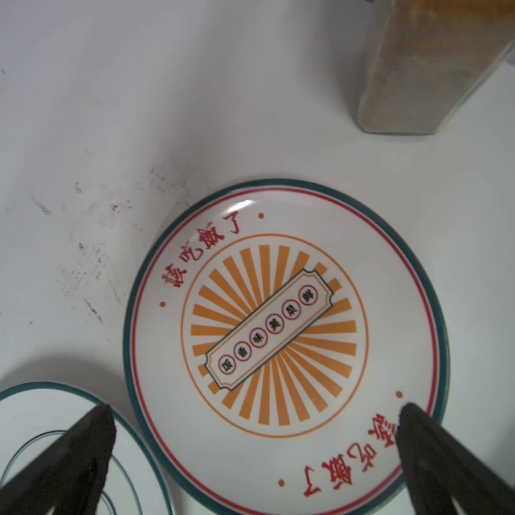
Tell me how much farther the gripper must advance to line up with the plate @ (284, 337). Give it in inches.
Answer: 2.8 inches
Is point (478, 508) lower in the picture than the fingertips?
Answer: Yes
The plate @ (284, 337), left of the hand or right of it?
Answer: Right
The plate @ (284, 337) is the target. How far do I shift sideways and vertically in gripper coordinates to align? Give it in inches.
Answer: 0.8 inches to the right; 1.3 inches down
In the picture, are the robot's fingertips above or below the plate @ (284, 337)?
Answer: Below
